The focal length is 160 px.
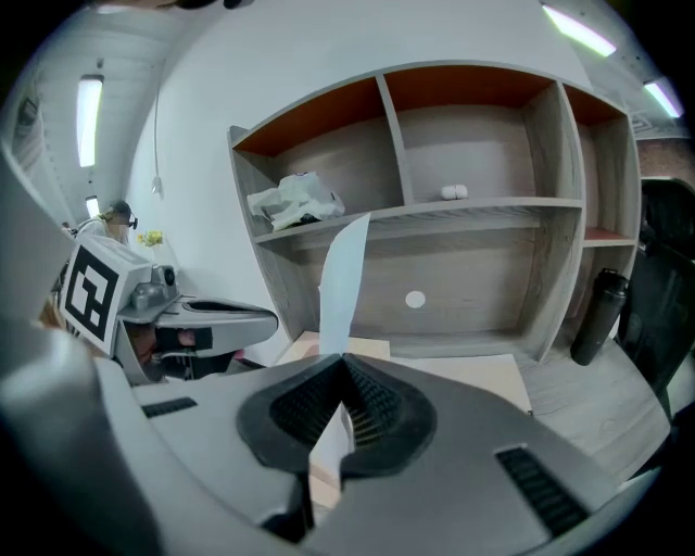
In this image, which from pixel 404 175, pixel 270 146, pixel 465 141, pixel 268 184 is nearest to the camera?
pixel 404 175

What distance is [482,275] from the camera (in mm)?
317

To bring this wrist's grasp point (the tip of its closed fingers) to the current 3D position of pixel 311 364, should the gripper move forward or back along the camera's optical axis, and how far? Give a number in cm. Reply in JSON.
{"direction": "back", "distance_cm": 2.1}

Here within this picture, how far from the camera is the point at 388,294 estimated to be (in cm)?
41.7

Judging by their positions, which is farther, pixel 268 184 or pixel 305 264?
pixel 305 264

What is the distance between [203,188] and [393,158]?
0.733 metres

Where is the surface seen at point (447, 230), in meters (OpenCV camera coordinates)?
(0.212, -0.095, 0.302)

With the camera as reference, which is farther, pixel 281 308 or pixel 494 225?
pixel 281 308

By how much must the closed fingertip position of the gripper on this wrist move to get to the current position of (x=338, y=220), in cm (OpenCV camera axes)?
(-0.4, -13.9, 14.1)

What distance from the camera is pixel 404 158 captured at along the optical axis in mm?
184

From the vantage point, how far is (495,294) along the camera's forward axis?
1.051 ft

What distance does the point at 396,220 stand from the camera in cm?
32.4

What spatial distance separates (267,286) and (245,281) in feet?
1.101

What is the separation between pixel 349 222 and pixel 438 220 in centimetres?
19.3

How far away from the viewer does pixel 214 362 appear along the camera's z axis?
0.129 meters

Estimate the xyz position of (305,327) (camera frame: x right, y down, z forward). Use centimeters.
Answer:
(-11.9, 15.3, 47.1)

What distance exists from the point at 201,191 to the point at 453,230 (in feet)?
2.968

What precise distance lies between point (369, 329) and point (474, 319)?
29.6 centimetres

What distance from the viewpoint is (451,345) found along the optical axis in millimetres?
362

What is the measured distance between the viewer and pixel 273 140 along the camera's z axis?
28.0 cm

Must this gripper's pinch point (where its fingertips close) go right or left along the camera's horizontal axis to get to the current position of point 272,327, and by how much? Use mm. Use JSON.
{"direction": "left", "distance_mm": 65}

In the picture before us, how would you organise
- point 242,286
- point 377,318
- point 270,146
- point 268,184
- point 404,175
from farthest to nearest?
1. point 242,286
2. point 377,318
3. point 268,184
4. point 270,146
5. point 404,175

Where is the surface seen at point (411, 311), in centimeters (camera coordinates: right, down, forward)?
(17.4, 9.3, 41.4)

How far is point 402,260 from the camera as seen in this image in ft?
1.211

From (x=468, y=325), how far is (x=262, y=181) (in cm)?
64.2

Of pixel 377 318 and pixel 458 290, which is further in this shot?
pixel 377 318

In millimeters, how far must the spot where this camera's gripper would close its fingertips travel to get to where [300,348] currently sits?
326
